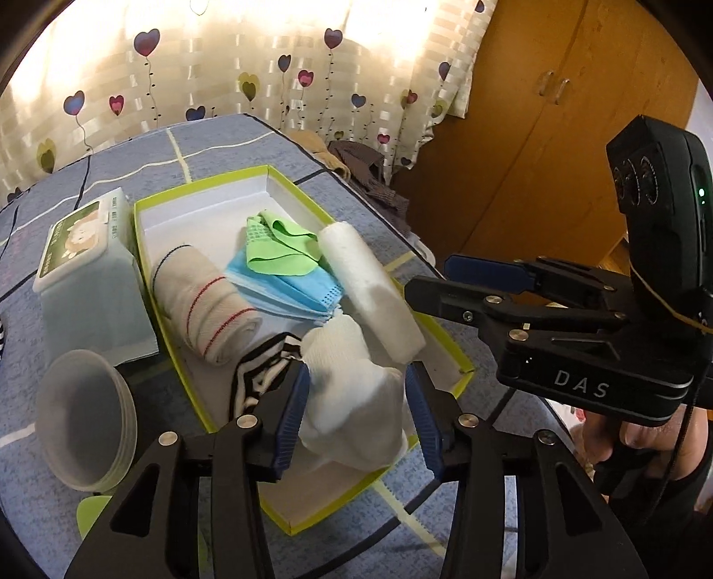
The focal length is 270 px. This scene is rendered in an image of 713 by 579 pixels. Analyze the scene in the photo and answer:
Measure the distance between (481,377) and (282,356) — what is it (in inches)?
6.30

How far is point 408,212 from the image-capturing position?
1.040m

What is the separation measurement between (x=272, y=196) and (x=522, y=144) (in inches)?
30.64

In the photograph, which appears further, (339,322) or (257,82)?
(257,82)

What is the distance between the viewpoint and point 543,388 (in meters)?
0.072

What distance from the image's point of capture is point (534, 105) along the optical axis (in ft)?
1.712

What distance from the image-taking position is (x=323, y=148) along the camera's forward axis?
53.0cm

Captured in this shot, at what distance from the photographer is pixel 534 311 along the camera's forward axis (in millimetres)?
91

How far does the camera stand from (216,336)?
0.428 feet

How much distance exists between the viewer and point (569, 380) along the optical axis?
0.065 metres

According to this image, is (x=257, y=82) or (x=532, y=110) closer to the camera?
(x=257, y=82)

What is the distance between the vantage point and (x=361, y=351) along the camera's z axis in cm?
12.8

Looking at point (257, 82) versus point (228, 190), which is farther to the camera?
point (257, 82)

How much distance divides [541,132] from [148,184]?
0.932 meters

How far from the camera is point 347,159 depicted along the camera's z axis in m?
0.752

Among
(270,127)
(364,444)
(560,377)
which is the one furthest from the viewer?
(270,127)

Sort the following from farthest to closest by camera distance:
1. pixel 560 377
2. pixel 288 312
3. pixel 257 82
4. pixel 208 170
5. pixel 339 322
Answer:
pixel 257 82, pixel 208 170, pixel 288 312, pixel 339 322, pixel 560 377

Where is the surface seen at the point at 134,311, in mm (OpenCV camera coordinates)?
(-125, 7, 118)

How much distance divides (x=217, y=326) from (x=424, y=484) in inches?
6.22

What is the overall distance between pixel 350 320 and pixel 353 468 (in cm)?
9.0

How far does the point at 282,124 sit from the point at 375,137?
341 millimetres

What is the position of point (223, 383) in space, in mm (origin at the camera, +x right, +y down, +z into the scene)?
(-80, 52, 149)

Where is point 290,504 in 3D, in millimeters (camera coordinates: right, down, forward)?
(-35, 114, 118)
